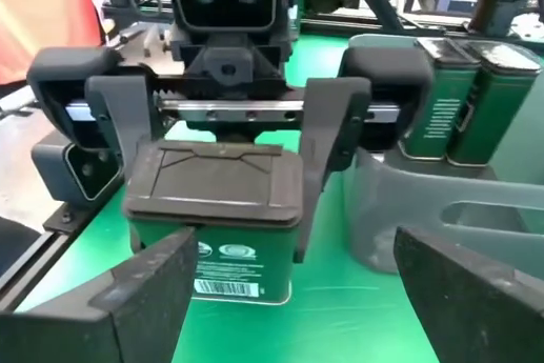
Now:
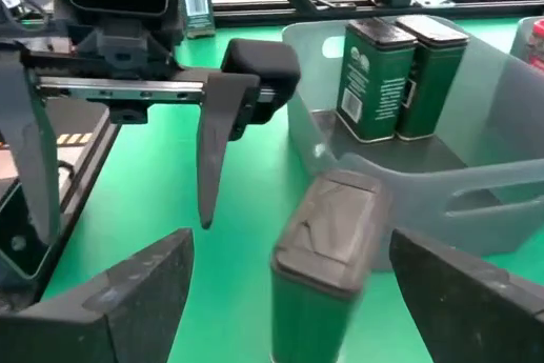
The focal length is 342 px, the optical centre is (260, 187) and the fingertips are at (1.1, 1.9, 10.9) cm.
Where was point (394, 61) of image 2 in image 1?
[451, 81]
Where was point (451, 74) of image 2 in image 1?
[515, 104]
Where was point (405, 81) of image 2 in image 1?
[461, 103]
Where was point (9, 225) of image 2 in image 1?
[84, 155]
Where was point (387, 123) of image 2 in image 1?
[437, 143]
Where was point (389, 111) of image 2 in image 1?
[440, 130]
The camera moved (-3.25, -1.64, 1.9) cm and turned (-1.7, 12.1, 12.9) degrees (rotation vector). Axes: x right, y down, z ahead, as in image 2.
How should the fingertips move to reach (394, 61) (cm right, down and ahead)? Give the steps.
Match in image 1: (451, 81)
Lens distortion: small
Without the rotation = (451, 81) rotated by (1.7, -12.1, -12.9) degrees = (341, 49)
Parallax in x = 341 - 394 = -53 px
Pixels from centre = 341 - 260 = 81 px
Depth = (focal length × move right - pixels from centre × move ahead) / parallax = (342 × (-3.25) - 81 × 1.9) / (-53) = (-1111.5 - 153.9) / (-53) = -1265.4 / (-53) = 23.9 cm
Right of the camera = (x - centre x) × depth / focal length = (394 - 260) × 23.9 / 342 = 9.4 cm
Down from the camera = (y - centre y) × depth / focal length = (61 - 187) × 23.9 / 342 = -8.8 cm
From the fingertips = (right, down, depth) - fingertips = (9.4, -8.8, 23.9) - (1.1, 1.9, 10.9) = (8.3, -10.7, 13.0) cm
Between the fingers? no
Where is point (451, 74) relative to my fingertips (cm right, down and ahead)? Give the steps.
Match in image 1: (515, 104)
Lens distortion: small
Without the rotation = (515, 104) rotated by (1.7, -12.1, -12.9) degrees = (397, 62)
Parallax in x = 397 - 451 = -54 px
Pixels from centre = 397 - 260 = 137 px
Depth = (focal length × move right - pixels from centre × move ahead) / parallax = (342 × (-3.25) - 137 × 1.9) / (-54) = (-1111.5 - 260.3) / (-54) = -1371.8 / (-54) = 25.4 cm
Right of the camera ≈ 14.4 cm
Down from the camera ≈ -8.5 cm
From the fingertips = (right, down, depth) - fingertips = (14.4, -8.5, 25.4) - (1.1, 1.9, 10.9) = (13.3, -10.4, 14.5) cm
Between the fingers? no
